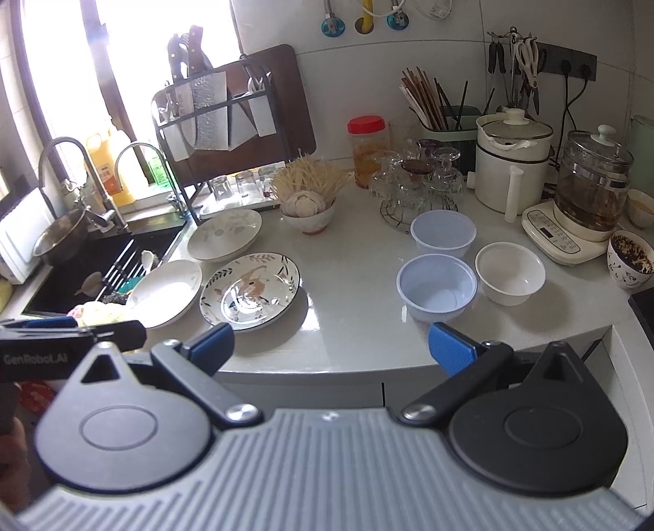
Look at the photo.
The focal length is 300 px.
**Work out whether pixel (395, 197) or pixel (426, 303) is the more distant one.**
pixel (395, 197)

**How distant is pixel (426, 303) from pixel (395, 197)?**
22.6 cm

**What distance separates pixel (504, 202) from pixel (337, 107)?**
47.2 cm

